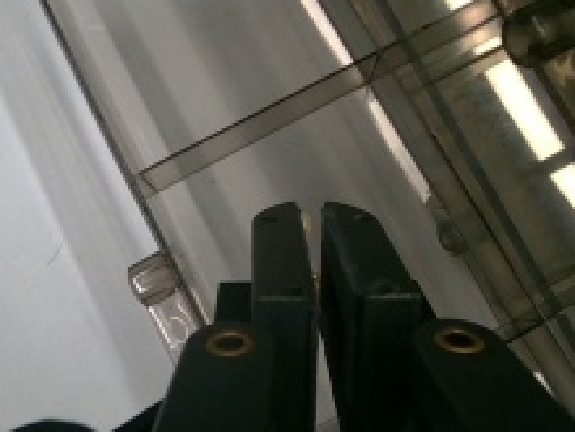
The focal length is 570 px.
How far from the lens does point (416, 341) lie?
0.070 metres

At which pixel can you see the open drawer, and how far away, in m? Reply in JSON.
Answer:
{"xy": [233, 53], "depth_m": 0.190}

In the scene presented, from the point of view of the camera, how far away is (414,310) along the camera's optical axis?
0.072 m

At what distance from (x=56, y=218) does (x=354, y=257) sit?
0.405 feet

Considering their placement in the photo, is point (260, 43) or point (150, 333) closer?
point (150, 333)

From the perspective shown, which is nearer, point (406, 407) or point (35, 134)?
point (406, 407)

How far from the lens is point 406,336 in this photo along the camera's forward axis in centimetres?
7.3

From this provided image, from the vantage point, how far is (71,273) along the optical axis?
0.560 feet

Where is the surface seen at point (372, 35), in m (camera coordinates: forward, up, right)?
(0.174, 0.055, 0.026)

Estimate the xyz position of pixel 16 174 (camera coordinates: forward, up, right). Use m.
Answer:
(0.176, 0.013, -0.086)

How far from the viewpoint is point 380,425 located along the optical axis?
0.251ft

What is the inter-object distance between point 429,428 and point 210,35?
15.7 cm

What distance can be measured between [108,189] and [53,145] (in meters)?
0.024

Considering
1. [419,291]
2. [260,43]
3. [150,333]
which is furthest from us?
[260,43]

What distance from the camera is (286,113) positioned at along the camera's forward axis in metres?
0.187

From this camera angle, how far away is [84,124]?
181mm

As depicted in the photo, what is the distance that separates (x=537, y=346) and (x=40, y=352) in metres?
0.143

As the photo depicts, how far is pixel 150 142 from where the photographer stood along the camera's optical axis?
18.1cm
